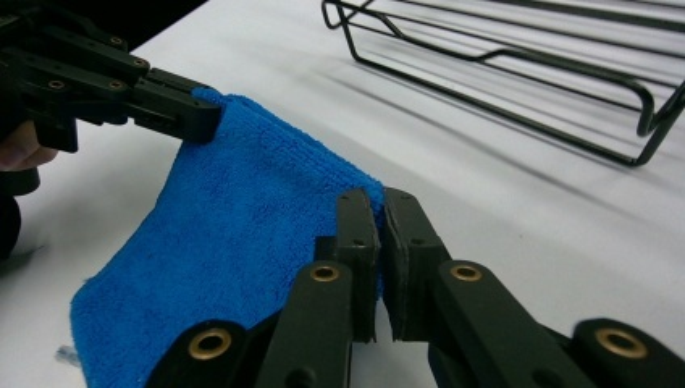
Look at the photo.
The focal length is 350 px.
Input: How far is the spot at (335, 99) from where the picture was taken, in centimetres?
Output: About 25.8 centimetres
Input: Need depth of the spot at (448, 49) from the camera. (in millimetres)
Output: About 252 millimetres
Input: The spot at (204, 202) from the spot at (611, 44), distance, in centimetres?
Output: About 25.4 centimetres
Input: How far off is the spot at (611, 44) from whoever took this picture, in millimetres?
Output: About 208 millimetres
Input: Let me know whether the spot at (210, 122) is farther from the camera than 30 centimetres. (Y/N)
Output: N
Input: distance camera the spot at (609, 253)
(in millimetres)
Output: About 145 millimetres
